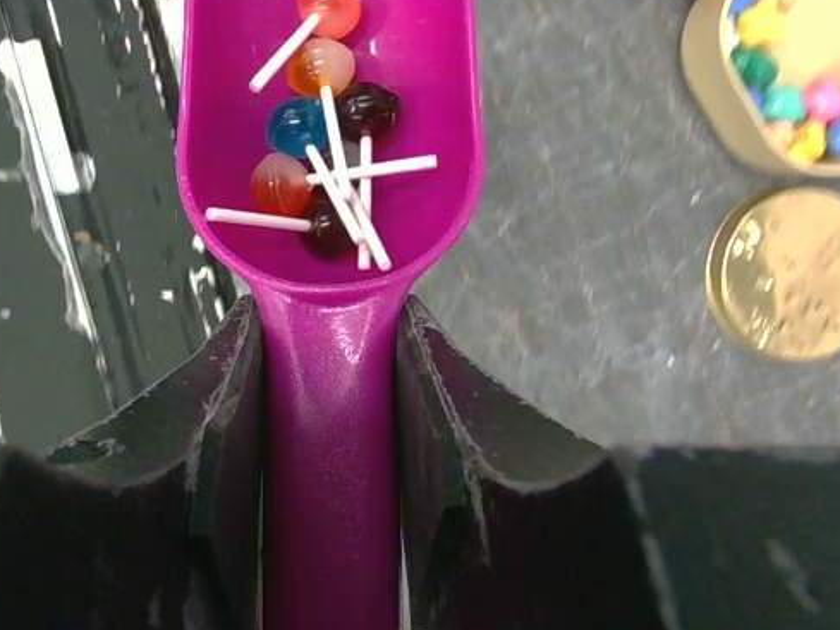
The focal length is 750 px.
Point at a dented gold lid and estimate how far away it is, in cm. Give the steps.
Location: (797, 261)
Endpoints: (795, 187), (795, 361)
Span in the image = 361 − 187 = 174 px
Physical span ≈ 8.3 cm
Distance = focal length × physical span / span in the image = 750 × 8.3 / 174 = 35.8 cm
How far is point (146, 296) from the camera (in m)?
0.343
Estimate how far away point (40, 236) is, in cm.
33.7
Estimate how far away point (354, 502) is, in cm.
11.7
